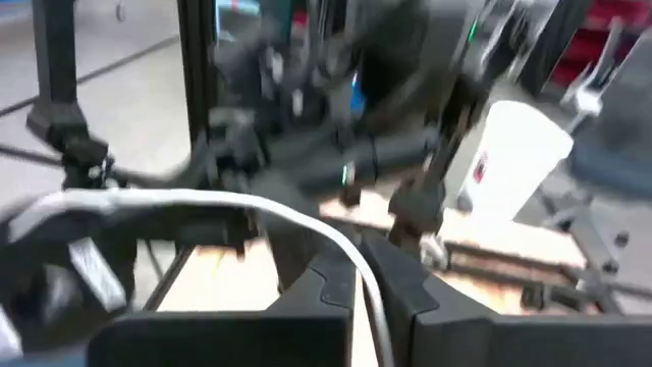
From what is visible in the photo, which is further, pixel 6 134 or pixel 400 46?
pixel 6 134

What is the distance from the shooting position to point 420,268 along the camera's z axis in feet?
0.252

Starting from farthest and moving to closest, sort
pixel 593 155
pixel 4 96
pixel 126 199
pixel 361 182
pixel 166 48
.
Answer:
pixel 166 48 > pixel 4 96 > pixel 593 155 > pixel 361 182 > pixel 126 199

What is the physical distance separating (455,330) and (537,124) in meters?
1.879

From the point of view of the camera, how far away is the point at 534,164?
5.134ft

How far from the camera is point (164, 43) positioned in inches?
135.98

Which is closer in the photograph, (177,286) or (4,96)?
(177,286)

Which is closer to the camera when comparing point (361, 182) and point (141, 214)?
point (141, 214)

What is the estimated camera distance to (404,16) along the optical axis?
0.151 metres

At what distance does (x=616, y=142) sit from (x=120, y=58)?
3.742 meters

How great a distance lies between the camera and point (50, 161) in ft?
5.771

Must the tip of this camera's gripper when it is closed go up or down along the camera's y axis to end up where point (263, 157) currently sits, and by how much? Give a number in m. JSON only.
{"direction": "up", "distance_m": 0.034}

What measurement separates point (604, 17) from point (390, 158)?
4363mm

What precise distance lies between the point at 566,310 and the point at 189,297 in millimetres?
617

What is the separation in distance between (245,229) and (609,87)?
2226 millimetres

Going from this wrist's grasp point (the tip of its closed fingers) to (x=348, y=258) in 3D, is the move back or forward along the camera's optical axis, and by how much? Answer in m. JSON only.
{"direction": "back", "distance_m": 0.027}

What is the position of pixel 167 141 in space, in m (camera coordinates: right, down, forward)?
(-1.003, -0.278, 2.061)

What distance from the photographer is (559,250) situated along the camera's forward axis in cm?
69.3

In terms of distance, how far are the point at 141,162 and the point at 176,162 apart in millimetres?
191

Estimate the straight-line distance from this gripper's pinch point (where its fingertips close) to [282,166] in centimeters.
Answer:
8.5

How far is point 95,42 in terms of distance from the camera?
3134 millimetres

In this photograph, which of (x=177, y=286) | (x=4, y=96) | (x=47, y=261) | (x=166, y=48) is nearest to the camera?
(x=47, y=261)

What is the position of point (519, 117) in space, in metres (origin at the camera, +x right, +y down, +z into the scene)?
(0.958, -0.339, 1.638)

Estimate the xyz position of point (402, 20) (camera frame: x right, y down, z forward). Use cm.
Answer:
(3.5, -7.6, 15.2)

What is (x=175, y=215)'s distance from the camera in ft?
0.563

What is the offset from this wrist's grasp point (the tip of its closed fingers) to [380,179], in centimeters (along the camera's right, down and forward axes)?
(2.3, -2.2, 10.1)

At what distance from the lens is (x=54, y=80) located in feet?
1.601
